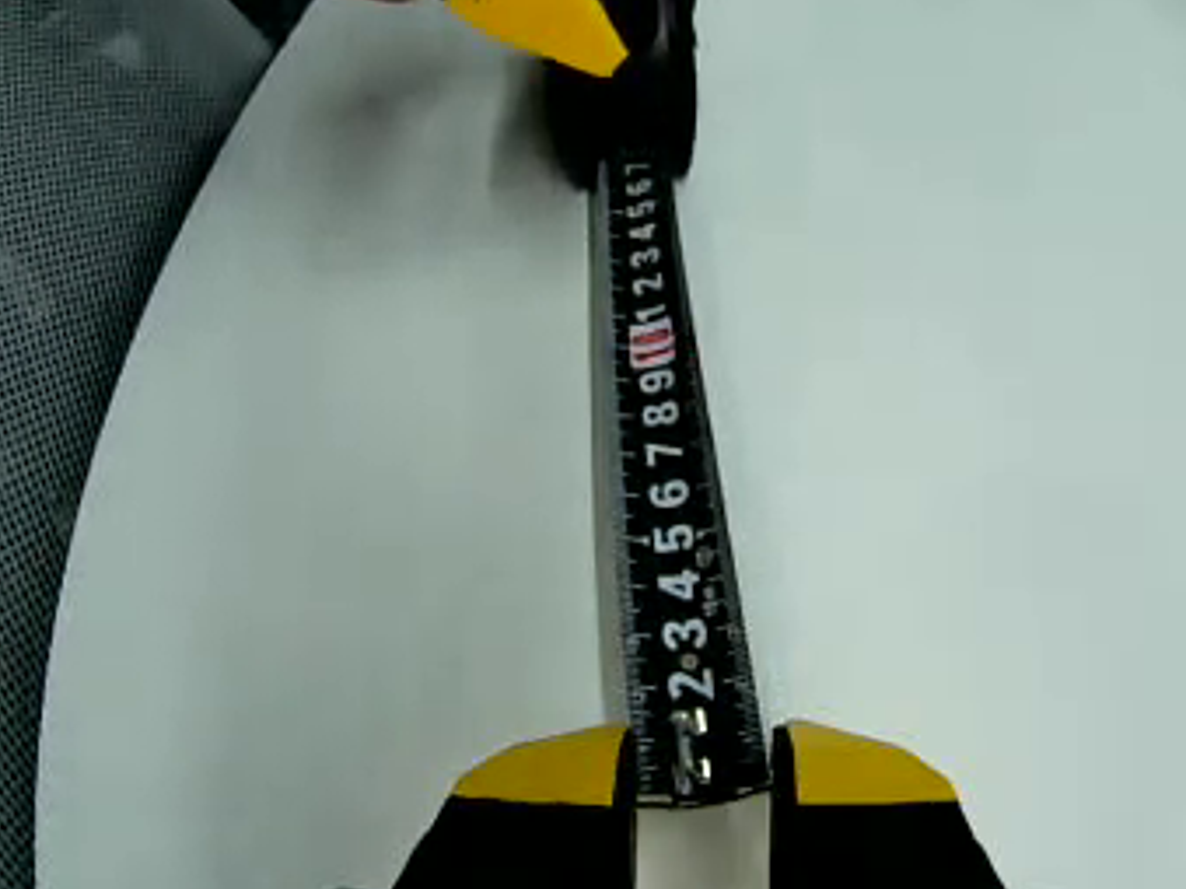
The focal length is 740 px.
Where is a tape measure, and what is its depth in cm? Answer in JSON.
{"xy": [683, 649], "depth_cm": 12.2}
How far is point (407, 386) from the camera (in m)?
0.185
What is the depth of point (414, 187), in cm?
23.4
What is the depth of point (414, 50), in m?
0.292
